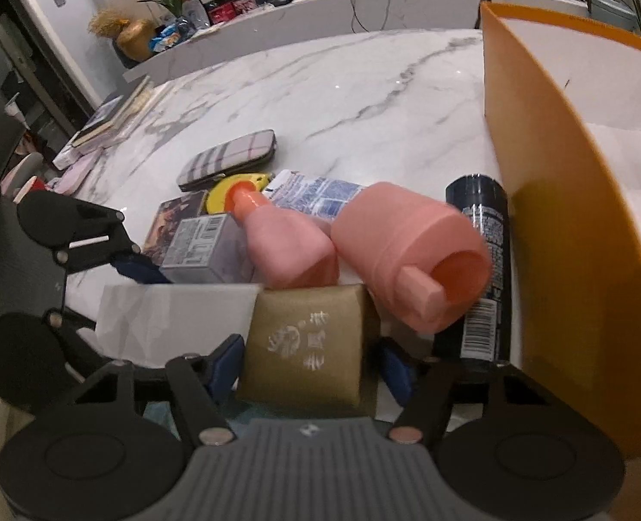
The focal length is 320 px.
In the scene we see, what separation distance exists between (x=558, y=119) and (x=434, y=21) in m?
1.652

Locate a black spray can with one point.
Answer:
[497,263]

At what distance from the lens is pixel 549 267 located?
0.112 meters

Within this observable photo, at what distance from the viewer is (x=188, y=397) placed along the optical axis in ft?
0.222

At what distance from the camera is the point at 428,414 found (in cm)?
6.4

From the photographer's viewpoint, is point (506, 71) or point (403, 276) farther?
point (506, 71)

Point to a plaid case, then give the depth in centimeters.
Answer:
[227,159], 28.5 centimeters

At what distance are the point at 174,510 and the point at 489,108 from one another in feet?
0.993

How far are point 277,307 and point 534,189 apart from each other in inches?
5.29

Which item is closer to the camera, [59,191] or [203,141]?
[203,141]

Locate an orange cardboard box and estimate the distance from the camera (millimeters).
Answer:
(567, 235), 92 millimeters

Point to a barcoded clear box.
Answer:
[200,248]

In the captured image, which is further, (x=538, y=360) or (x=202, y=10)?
(x=202, y=10)

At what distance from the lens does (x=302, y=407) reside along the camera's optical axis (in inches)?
4.31

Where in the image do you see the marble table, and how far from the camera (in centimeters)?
(338, 101), 33.8 centimeters

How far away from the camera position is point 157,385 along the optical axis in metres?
0.078

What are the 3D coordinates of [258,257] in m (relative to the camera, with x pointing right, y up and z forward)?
(-0.037, 0.002, 0.193)

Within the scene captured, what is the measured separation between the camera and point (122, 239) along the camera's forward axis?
7.70 inches

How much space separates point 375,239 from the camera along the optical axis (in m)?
0.130

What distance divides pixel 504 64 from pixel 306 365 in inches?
7.97

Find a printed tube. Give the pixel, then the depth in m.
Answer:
[317,194], 0.223 m

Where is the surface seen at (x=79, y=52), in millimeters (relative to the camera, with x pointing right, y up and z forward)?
(-1881, 1661, 1598)

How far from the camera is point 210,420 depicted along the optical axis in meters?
0.060
